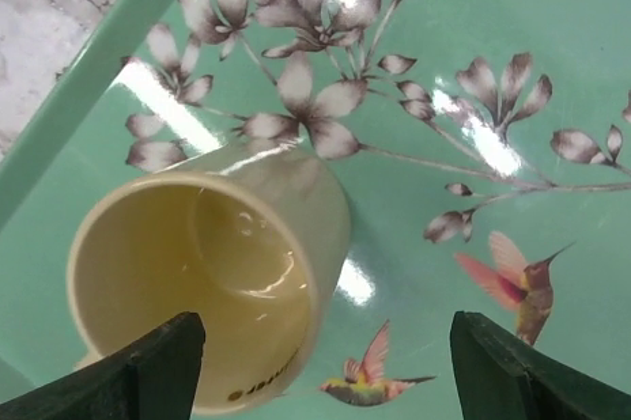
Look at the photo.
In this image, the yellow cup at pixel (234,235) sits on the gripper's left.
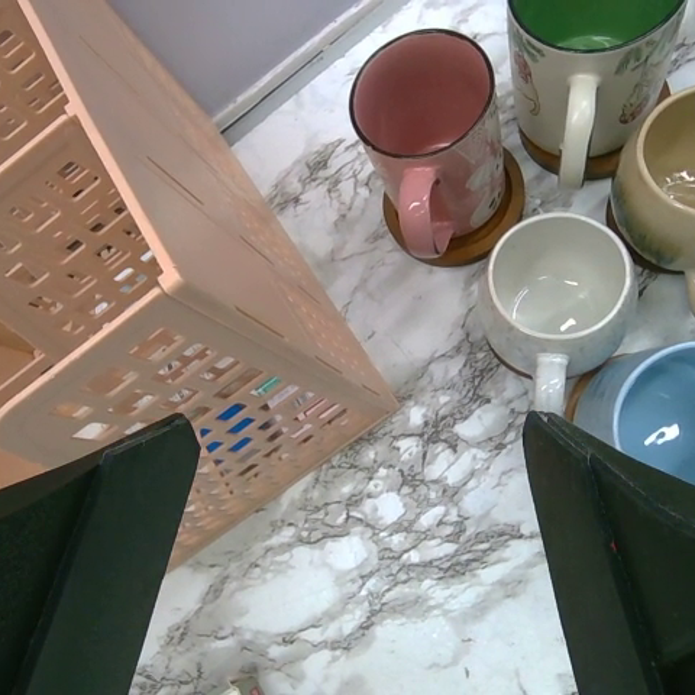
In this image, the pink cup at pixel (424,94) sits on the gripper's right.
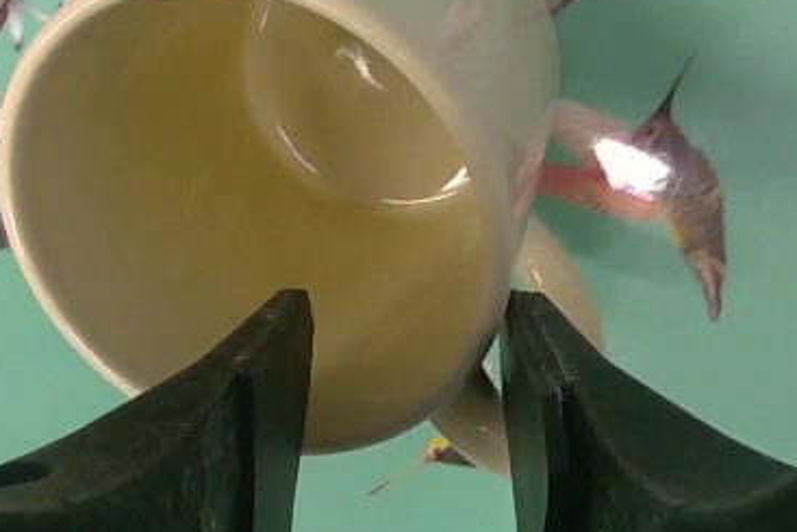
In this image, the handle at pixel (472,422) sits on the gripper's right.
